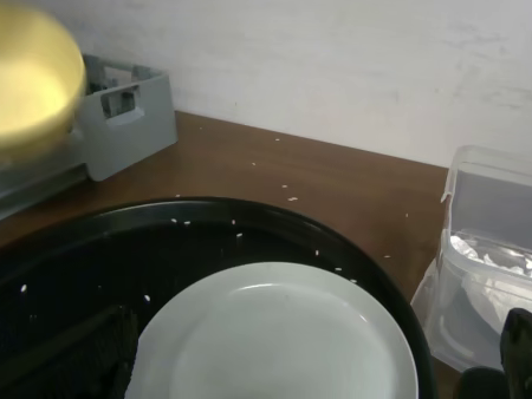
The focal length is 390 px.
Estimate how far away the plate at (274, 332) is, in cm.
27.5
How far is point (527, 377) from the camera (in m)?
0.083
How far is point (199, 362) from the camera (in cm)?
26.3
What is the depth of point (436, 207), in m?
0.500
